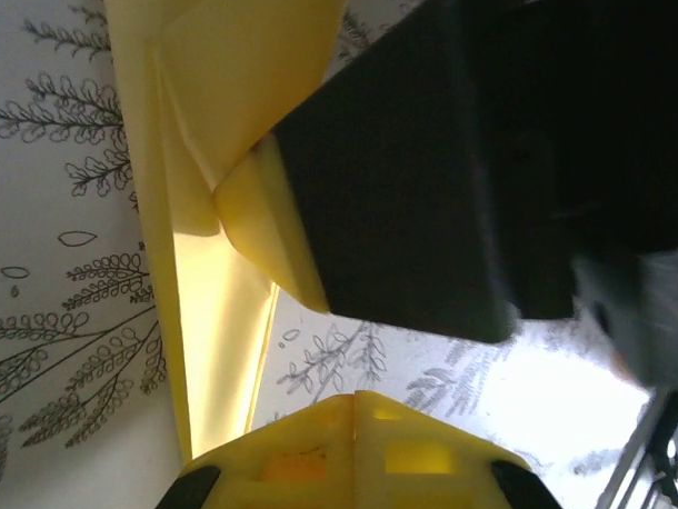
distance from camera to the spot at (x=495, y=72) - 7.1 cm
nearer to lens (the spot at (x=414, y=382) / the spot at (x=45, y=198)) - The spot at (x=45, y=198)
which nearer the spot at (x=327, y=482) vs the spot at (x=379, y=28) - The spot at (x=327, y=482)
distance camera to the spot at (x=145, y=326) - 10.5 cm
the spot at (x=21, y=469) distance from lens - 9.3 cm
